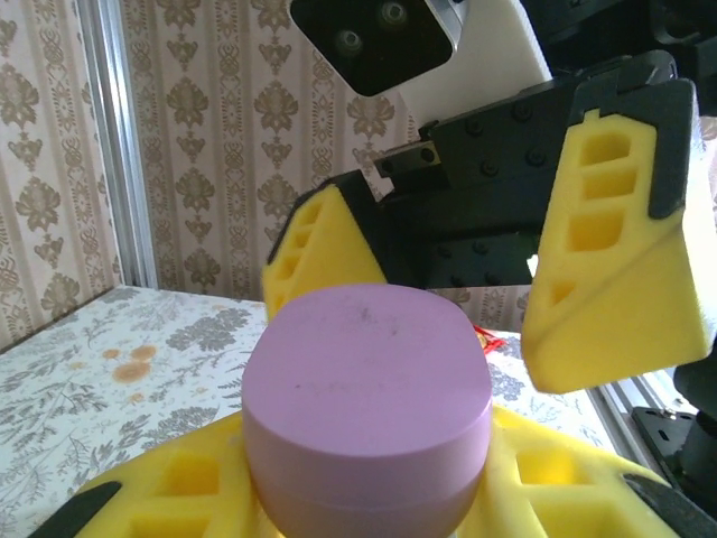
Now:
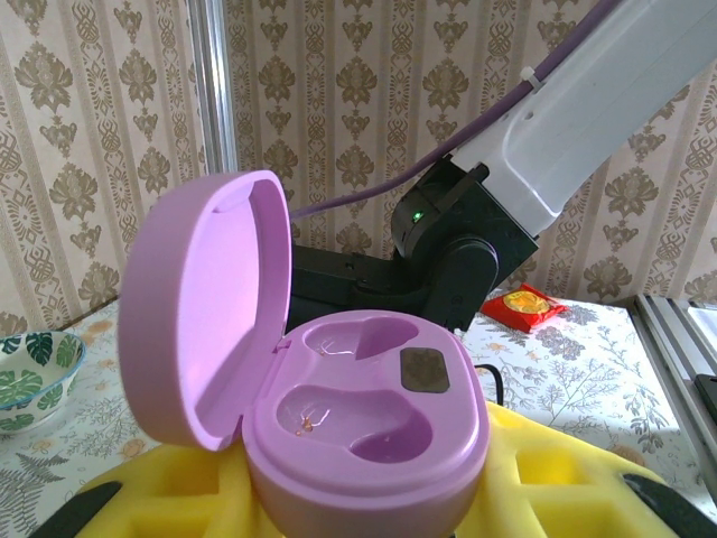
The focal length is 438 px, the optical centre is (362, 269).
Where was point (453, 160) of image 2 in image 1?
moved
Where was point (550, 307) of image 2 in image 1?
[487, 342]
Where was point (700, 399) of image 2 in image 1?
[637, 431]
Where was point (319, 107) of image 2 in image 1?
[237, 133]
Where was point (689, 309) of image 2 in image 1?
hidden
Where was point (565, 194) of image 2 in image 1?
hidden
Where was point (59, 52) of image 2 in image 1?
out of view
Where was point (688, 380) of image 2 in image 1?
[625, 413]
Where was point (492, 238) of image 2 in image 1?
moved
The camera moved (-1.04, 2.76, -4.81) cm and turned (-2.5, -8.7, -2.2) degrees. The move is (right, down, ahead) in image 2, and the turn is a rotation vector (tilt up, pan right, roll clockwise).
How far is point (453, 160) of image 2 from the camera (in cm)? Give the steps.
In image 1: it moved, so can't triangulate
Depth by eye ≈ 26.2 cm
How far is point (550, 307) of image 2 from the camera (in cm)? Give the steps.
In image 1: (487, 342)
Lens distortion: small
Corrected for the turn = (487, 342) rotated by (2.5, 8.7, 2.2) degrees = (559, 332)
Shift in y = 332 - 307 = 25 px
Pixels from centre = 332 - 269 = 63 px
Depth = (focal length · move down - pixels from centre · move ahead) / shift = (438 · 2.76 - 63 · (-4.81)) / 25 = (1208.88 - (-303.03)) / 25 = 1511.91 / 25 = 60.5 cm
